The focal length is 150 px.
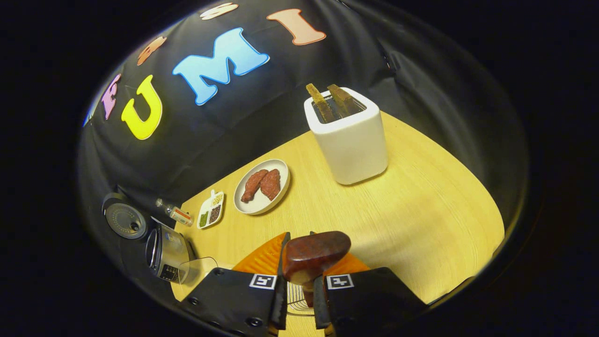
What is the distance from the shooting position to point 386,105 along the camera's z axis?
1.775 feet

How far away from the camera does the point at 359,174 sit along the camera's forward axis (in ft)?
0.849

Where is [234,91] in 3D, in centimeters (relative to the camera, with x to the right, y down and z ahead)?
(-25.6, -35.3, 46.0)

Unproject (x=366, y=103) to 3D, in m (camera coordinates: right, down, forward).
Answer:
(0.104, -0.124, 0.199)

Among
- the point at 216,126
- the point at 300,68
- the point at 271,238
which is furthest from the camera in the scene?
the point at 216,126

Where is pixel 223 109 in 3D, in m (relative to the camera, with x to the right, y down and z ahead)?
(-0.307, -0.281, 0.494)

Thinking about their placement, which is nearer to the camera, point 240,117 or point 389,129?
point 389,129

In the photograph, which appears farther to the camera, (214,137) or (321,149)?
(214,137)

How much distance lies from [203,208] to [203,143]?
315 mm

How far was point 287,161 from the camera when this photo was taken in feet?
1.497

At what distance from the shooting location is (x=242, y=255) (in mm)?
286

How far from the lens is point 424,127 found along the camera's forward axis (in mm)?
489

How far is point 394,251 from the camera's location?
0.158m

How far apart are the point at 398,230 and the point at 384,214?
41mm

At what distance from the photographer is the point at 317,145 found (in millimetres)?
438

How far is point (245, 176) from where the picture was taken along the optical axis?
0.469 meters

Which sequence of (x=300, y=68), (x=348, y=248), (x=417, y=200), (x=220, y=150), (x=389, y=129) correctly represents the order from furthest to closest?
(x=220, y=150)
(x=300, y=68)
(x=389, y=129)
(x=417, y=200)
(x=348, y=248)

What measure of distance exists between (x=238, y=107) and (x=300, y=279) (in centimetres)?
61.8

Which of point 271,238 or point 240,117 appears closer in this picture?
point 271,238

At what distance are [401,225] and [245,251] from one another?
1.082 ft

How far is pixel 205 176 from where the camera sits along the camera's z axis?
0.649 m

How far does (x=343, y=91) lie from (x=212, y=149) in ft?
1.961

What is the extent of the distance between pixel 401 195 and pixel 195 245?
64.8 cm
